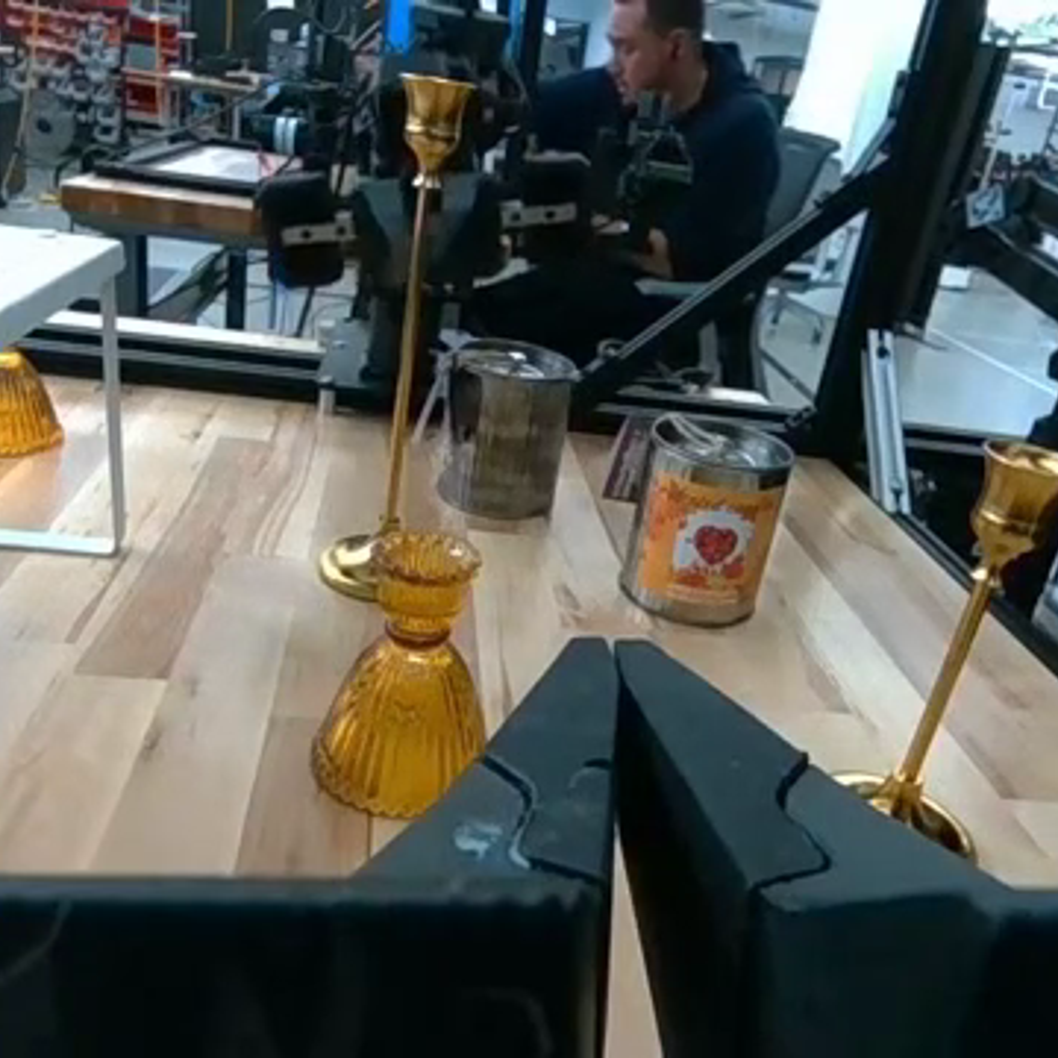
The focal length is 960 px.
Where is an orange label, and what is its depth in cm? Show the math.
Pixel: (706, 524)
Edges: (643, 533), (769, 549)
Size in the image = √((769 − 643)² + (549 − 533)²) = 127 px
Real size ≈ 6.6 cm
Depth = focal length × real size / size in the image = 960 × 6.6 / 127 = 49.9 cm
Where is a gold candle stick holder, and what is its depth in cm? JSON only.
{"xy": [1033, 474], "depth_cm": 29.9}
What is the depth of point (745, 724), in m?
0.083
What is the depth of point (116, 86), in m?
3.176
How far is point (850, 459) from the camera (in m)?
0.800
